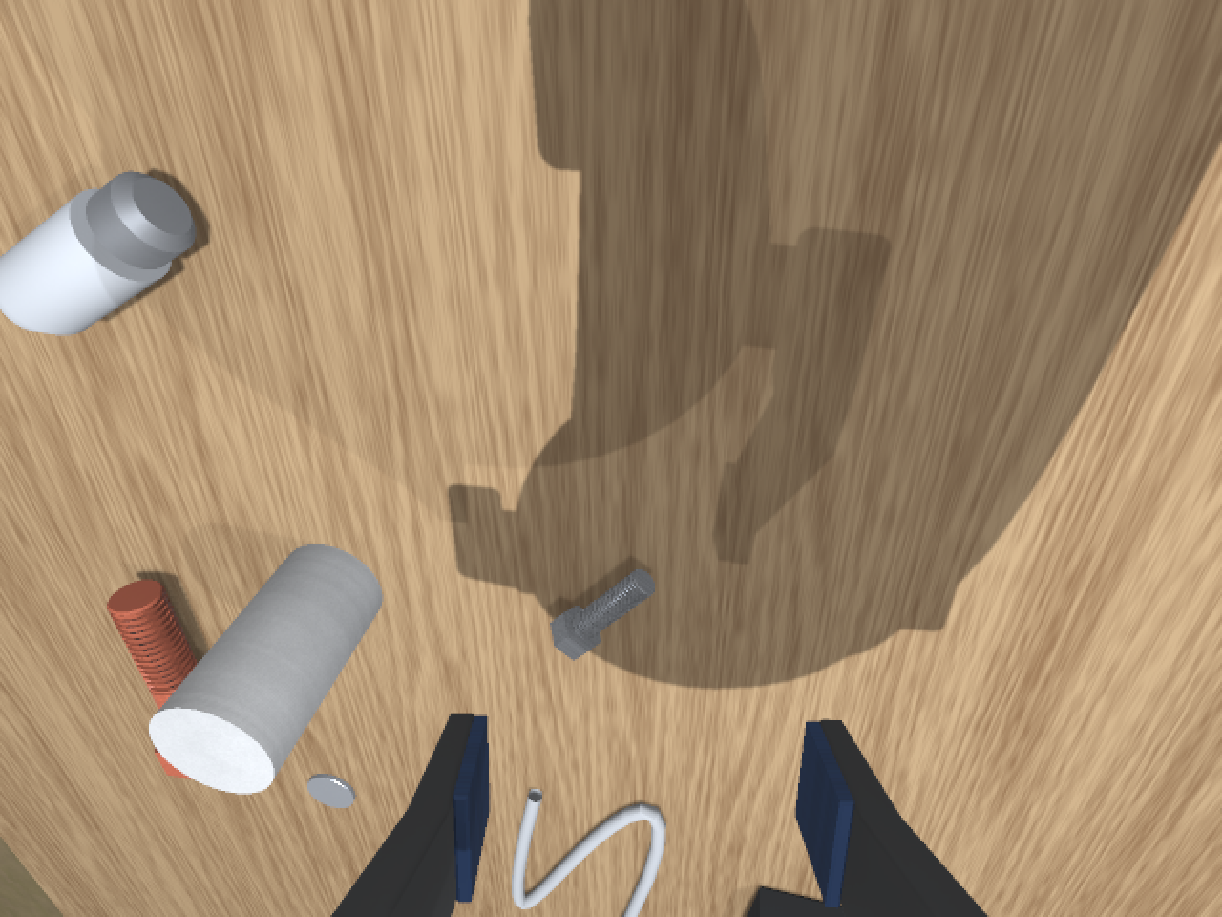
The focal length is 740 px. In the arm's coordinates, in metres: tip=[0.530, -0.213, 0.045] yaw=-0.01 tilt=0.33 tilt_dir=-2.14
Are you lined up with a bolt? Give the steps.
Bolt: at (598, 614)
Going straight down, the gripper lands at: (681, 537)
Gap right in the image ≈ -0.020 m
Gap up in the image ≈ -0.022 m
Image right, in the arm's axes = (cos(yaw), sin(yaw)) = (cos(-0.01), sin(-0.01)) = (1.000, -0.010)
Image up, in the arm's axes = (-sin(yaw), cos(yaw)) = (0.010, 1.000)
Move = gap right · image right + gap up · image up = -0.020 · (1.000, -0.010) + (-0.022) · (0.010, 1.000) = (-0.020, -0.022) m
Target = tip + move = (0.530, -0.213) + (-0.020, -0.022) = (0.510, -0.235) m
Distance to move = √((-0.020)² + (-0.022)²) = 0.030 m
Lined up (within 0.02 m)? 0.030 ≥ 0.02, so no
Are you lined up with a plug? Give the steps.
Plug: at (94, 255)
Going straight down, the gripper lands at: (681, 537)
Gap right in the image ≈ -0.127 m
Gap up in the image ≈ 0.071 m
Image right, in the arm's axes = (cos(yaw), sin(yaw)) = (cos(-0.01), sin(-0.01)) = (1.000, -0.010)
Image up, in the arm's axes = (-sin(yaw), cos(yaw)) = (0.010, 1.000)
Move = gap right · image right + gap up · image up = -0.127 · (1.000, -0.010) + 0.071 · (0.010, 1.000) = (-0.126, 0.072) m
Target = tip + move = (0.530, -0.213) + (-0.126, 0.072) = (0.404, -0.141) m
Distance to move = √((-0.126)² + 0.072²) = 0.145 m
Lined up (within 0.02 m)? 0.145 ≥ 0.02, so no
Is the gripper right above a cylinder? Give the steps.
Cylinder: at (268, 671)
Going straight down, the gripper lands at: (681, 537)
Gap right in the image ≈ -0.096 m
Gap up in the image ≈ -0.023 m
Image right, in the arm's axes = (cos(yaw), sin(yaw)) = (cos(-0.01), sin(-0.01)) = (1.000, -0.010)
Image up, in the arm's axes = (-sin(yaw), cos(yaw)) = (0.010, 1.000)
Move = gap right · image right + gap up · image up = -0.096 · (1.000, -0.010) + (-0.023) · (0.010, 1.000) = (-0.096, -0.022) m
Target = tip + move = (0.530, -0.213) + (-0.096, -0.022) = (0.434, -0.235) m
Distance to move = √((-0.096)² + (-0.022)²) = 0.098 m
Lined up (within 0.02 m)? 0.098 ≥ 0.02, so no
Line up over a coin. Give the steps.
Coin: at (331, 789)
Going straight down, the gripper lands at: (681, 537)
Gap right in the image ≈ -0.125 m
Gap up in the image ≈ -0.145 m
Image right, in the arm's axes = (cos(yaw), sin(yaw)) = (cos(-0.01), sin(-0.01)) = (1.000, -0.010)
Image up, in the arm's axes = (-sin(yaw), cos(yaw)) = (0.010, 1.000)
Move = gap right · image right + gap up · image up = -0.125 · (1.000, -0.010) + (-0.145) · (0.010, 1.000) = (-0.126, -0.144) m
Target = tip + move = (0.530, -0.213) + (-0.126, -0.144) = (0.404, -0.357) m
Distance to move = √((-0.126)² + (-0.144)²) = 0.191 m
Lined up already (within 0.02 m)? 0.191 ≥ 0.02, so no
